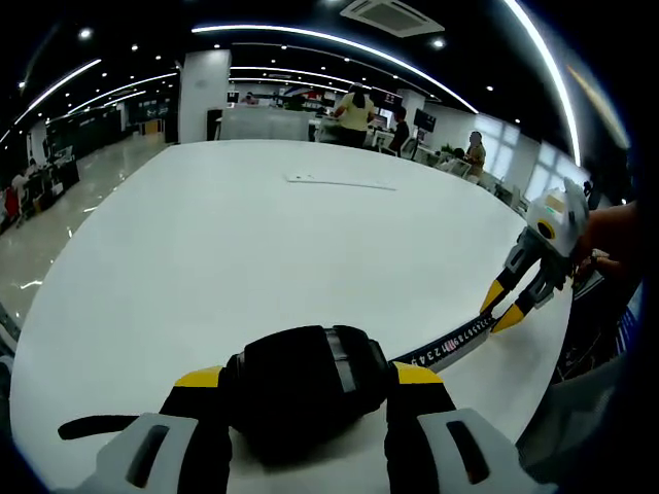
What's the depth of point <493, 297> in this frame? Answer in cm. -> 20.7 centimetres
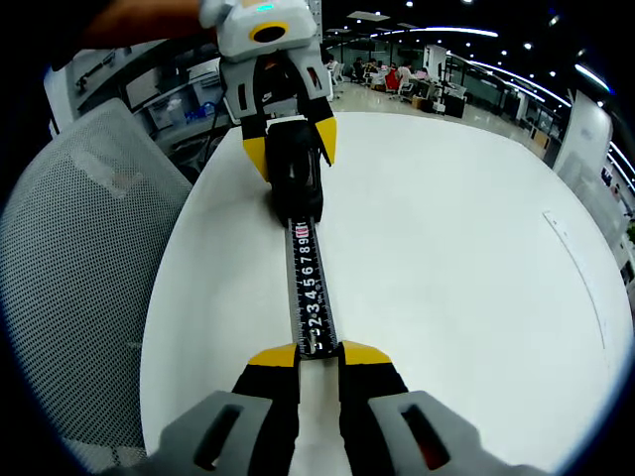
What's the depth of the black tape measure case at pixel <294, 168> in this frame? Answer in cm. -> 16.1 centimetres
